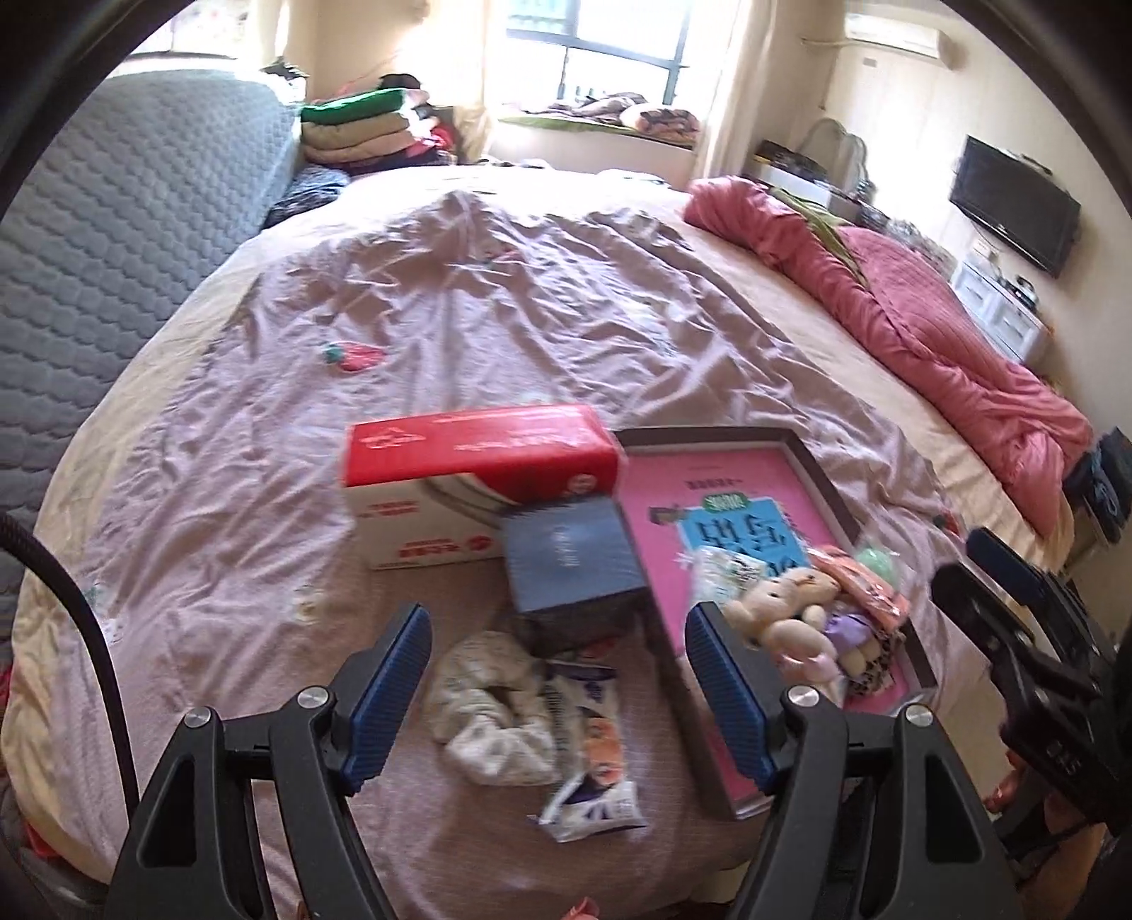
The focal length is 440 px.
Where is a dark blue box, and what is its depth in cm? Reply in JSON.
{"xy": [579, 586], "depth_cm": 23.5}
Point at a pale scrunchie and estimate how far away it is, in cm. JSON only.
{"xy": [501, 742], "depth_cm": 19.1}
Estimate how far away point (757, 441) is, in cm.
40.8
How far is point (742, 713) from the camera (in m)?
0.07
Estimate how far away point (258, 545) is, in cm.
27.4
